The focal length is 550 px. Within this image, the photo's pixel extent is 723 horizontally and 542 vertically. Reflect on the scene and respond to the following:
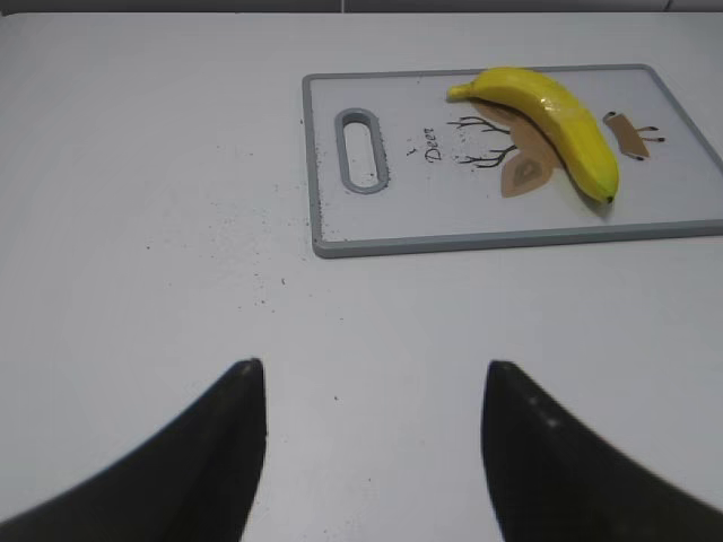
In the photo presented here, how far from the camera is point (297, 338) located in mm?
376

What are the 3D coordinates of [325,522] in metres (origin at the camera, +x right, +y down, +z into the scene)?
(-0.021, 0.146, 0.305)

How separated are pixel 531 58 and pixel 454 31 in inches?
3.61

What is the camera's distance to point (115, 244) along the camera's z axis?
426 mm

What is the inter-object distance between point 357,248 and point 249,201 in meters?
0.104

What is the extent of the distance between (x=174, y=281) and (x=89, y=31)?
376 millimetres

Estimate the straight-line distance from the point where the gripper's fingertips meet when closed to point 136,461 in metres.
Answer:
0.054

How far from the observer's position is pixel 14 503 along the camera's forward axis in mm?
310

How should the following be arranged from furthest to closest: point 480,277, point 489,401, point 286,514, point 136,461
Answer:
point 480,277, point 286,514, point 489,401, point 136,461

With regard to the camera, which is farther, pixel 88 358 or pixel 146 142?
pixel 146 142

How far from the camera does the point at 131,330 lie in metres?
0.380

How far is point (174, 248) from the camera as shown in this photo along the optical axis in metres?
0.424

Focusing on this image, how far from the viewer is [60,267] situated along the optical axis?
412 millimetres

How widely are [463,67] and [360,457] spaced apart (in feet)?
1.356

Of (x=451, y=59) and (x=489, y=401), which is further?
(x=451, y=59)

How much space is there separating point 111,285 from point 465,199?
0.278 metres

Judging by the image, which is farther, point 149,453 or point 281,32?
point 281,32

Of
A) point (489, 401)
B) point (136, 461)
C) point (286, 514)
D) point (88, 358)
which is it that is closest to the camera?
point (136, 461)

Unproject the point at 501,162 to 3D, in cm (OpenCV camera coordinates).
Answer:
(11.8, -8.0, 47.9)

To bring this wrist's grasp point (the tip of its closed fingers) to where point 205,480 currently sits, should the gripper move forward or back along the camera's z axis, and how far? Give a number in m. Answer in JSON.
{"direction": "back", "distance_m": 0.042}

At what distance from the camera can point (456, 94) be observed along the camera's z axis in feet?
1.730

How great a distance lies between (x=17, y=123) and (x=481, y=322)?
45.3 centimetres

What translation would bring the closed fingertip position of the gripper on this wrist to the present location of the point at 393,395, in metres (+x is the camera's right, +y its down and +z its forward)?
(0.017, 0.056, 0.231)

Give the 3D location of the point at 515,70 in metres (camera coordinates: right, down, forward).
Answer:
(0.138, -0.168, 0.507)

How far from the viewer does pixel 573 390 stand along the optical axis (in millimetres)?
354

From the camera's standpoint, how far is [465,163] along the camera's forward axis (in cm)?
47.8

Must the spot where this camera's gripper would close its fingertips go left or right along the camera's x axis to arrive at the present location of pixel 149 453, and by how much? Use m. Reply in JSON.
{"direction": "left", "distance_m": 0.033}
